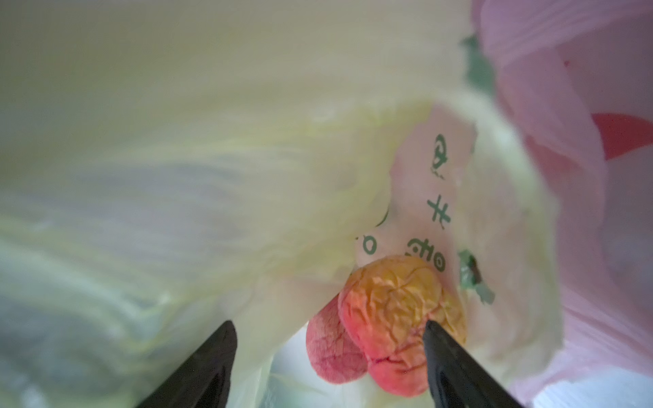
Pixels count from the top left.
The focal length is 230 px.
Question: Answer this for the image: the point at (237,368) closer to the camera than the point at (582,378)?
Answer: No

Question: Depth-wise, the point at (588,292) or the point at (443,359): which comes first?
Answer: point at (443,359)

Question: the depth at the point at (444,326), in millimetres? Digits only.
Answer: 117

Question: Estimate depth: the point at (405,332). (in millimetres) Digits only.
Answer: 115

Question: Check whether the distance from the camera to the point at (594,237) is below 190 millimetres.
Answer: Yes

